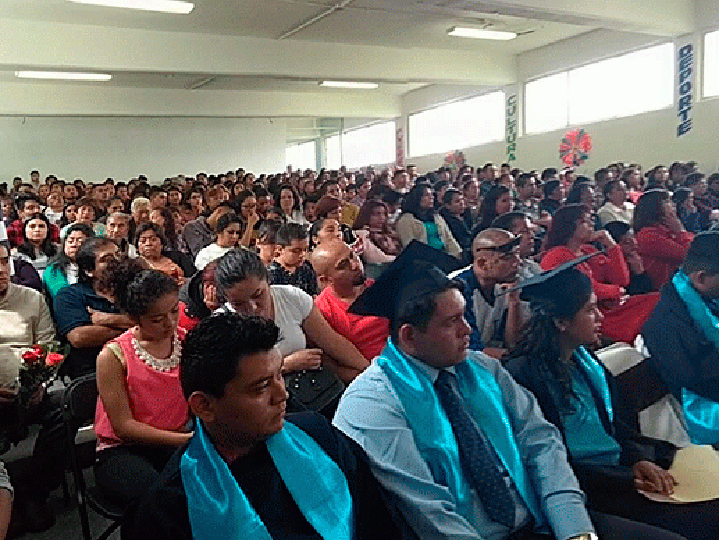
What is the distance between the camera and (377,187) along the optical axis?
22.8 ft

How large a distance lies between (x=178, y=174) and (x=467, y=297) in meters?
14.1

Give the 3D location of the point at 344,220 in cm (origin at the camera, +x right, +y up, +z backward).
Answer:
(-15, 50, -650)

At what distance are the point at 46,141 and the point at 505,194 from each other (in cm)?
1277

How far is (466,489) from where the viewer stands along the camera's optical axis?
1649 mm

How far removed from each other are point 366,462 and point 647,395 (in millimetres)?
1351

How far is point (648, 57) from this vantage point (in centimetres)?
958

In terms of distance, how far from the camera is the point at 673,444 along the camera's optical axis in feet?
7.12

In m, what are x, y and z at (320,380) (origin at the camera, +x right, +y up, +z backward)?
(-0.15, -0.42, -2.45)

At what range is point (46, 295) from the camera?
3.65 metres

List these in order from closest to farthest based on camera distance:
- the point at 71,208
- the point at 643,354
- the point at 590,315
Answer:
the point at 590,315
the point at 643,354
the point at 71,208

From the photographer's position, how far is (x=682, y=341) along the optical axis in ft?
7.90

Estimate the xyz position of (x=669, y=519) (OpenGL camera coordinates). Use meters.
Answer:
(0.87, -0.70, -1.80)

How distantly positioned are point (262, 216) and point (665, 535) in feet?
16.9

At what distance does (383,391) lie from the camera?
1690mm

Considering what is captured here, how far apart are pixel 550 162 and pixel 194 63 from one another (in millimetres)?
6371

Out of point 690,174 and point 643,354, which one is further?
point 690,174

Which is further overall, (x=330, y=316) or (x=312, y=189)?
(x=312, y=189)

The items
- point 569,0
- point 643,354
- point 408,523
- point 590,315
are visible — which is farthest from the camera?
point 569,0

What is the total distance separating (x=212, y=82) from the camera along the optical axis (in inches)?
495

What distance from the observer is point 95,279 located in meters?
3.12

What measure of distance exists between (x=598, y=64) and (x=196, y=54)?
20.8ft

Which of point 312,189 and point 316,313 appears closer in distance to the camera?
point 316,313
